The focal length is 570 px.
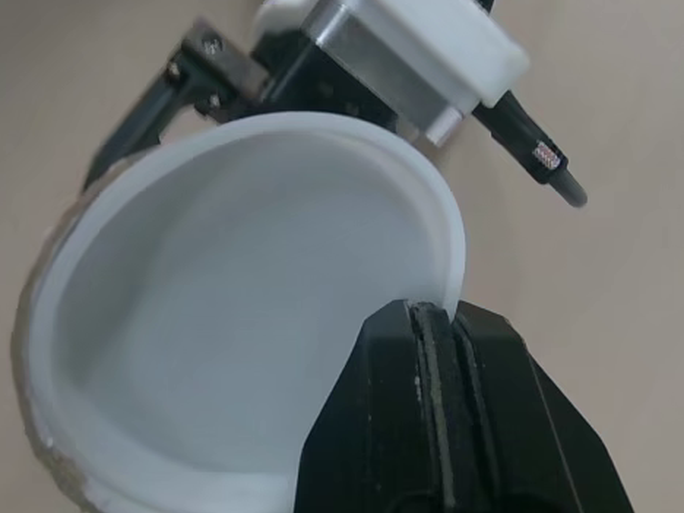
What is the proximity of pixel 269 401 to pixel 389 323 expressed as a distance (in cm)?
3.8

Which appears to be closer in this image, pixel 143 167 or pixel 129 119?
pixel 143 167

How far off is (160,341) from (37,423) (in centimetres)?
2.4

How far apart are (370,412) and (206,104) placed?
0.117 meters

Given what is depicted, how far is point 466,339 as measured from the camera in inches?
2.94

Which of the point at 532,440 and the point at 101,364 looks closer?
the point at 532,440

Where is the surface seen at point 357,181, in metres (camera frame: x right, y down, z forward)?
(0.003, -0.013, 0.101)

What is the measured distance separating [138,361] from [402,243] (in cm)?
5.0

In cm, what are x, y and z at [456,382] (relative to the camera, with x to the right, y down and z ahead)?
(1.4, 1.5, 6.8)

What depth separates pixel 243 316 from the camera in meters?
0.106

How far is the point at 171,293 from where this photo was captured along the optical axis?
101 mm

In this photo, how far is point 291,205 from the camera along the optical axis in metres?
0.102

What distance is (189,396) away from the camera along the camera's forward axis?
0.340 ft

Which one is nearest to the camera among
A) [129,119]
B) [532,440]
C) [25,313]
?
[532,440]

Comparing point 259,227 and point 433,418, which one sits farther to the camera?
point 259,227

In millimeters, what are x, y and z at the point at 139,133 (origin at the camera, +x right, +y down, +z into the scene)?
(-50, -31, 147)

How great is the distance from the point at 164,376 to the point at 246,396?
1.5 centimetres

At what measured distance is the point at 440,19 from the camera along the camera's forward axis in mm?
126

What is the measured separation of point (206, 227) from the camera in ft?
0.326

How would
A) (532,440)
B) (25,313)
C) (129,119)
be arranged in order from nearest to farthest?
(532,440) < (25,313) < (129,119)

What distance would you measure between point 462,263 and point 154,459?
6.2 cm

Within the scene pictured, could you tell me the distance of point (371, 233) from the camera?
0.104m

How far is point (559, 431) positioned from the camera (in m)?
0.062
